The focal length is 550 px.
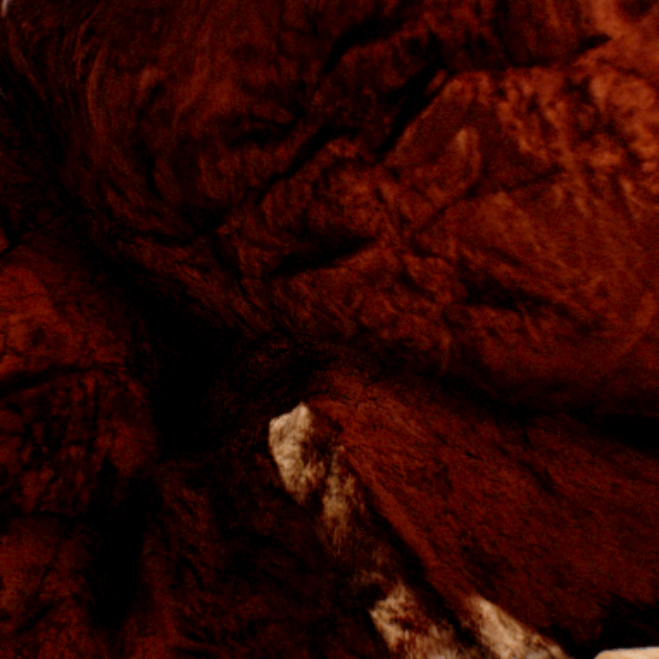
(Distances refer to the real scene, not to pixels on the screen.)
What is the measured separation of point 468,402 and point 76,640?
5.71 m

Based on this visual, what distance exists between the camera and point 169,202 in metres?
8.72

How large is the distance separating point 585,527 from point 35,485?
7.10 m

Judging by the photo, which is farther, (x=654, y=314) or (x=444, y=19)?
(x=654, y=314)

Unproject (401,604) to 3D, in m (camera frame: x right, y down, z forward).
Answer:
(0.65, 2.62, 5.86)

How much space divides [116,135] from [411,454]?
679cm

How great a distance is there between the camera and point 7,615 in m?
6.26

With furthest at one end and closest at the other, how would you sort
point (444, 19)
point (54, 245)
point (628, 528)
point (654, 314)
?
point (54, 245) > point (628, 528) > point (654, 314) > point (444, 19)

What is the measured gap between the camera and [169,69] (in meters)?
7.64

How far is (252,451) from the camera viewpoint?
24.5 ft

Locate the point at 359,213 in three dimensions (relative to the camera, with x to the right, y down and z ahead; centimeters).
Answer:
(36, -151, 697)

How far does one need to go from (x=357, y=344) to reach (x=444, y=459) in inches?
83.8

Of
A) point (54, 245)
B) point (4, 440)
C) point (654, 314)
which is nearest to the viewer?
point (654, 314)

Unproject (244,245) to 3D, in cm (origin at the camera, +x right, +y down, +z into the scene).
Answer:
(-134, -132, 833)

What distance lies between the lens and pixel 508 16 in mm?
5349

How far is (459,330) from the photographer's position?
7.61 meters

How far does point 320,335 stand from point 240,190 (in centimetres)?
258

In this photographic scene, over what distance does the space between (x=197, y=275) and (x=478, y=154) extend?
5.45 metres

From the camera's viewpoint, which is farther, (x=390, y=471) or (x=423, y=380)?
(x=423, y=380)

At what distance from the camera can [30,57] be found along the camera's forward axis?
30.7 ft

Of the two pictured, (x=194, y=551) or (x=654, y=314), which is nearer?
(x=654, y=314)

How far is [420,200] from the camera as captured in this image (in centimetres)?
651

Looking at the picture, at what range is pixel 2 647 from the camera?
5843mm
